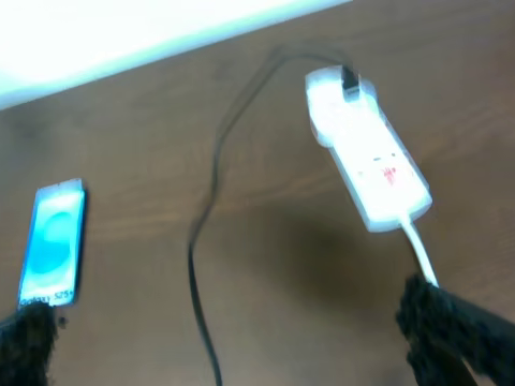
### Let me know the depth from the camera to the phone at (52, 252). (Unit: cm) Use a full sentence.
The phone at (52, 252) has a depth from the camera of 41.1cm.

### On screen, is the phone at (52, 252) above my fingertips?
Yes.

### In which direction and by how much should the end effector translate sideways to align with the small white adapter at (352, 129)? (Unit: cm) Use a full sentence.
Relative to the jaws, the side-to-side position of the small white adapter is 15.1cm right.

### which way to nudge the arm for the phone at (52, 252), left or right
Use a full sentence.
With respect to the fingers, the phone at (52, 252) is located on the left.

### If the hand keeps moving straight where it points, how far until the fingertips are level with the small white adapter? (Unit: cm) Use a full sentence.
To be level with the small white adapter, the gripper must still advance 30.5cm.

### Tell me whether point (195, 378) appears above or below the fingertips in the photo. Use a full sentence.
In the photo, point (195, 378) is below the fingertips.

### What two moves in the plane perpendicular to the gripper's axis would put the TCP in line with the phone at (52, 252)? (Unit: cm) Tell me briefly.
Move 19.2cm left and 16.5cm down.

